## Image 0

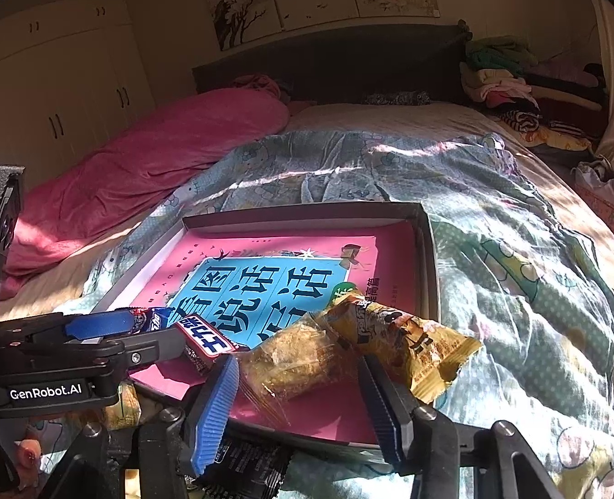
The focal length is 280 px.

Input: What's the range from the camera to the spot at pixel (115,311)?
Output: 18.2 centimeters
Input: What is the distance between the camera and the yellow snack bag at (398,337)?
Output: 11.1 centimeters
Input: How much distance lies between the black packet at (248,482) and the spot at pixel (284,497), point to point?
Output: 2.5 centimeters
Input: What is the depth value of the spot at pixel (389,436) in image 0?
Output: 6.6 centimeters
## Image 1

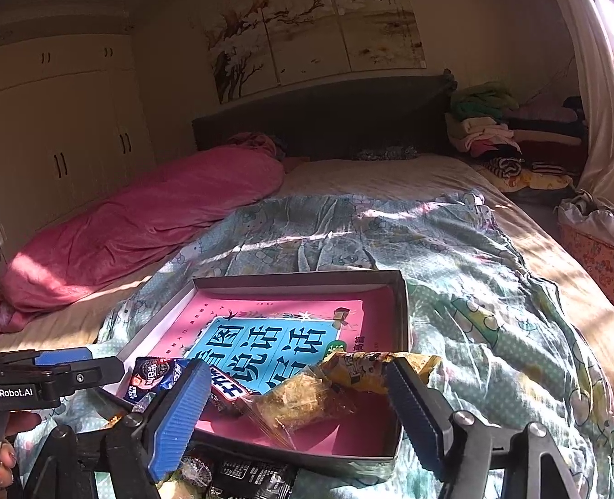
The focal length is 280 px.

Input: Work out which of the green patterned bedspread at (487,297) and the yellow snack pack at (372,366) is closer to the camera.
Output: the yellow snack pack
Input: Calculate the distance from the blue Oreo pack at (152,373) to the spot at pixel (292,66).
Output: 240.6 centimeters
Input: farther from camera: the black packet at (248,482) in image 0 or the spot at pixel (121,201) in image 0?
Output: the spot at pixel (121,201) in image 0
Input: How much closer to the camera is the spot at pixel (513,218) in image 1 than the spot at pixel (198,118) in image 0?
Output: 24.0 centimeters
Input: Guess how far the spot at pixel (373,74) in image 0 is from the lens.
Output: 159.3 centimeters
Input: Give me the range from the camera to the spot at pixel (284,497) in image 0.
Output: 10.3 centimeters
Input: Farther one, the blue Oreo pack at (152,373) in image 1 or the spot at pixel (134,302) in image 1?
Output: the spot at pixel (134,302) in image 1
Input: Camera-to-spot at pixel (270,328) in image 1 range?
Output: 30.7 centimeters
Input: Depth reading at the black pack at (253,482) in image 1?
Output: 13.0 centimeters
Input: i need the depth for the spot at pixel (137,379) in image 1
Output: 22.2 centimeters
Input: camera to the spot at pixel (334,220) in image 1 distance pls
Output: 59.8 centimeters
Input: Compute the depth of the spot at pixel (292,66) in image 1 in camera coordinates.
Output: 197.6 centimeters
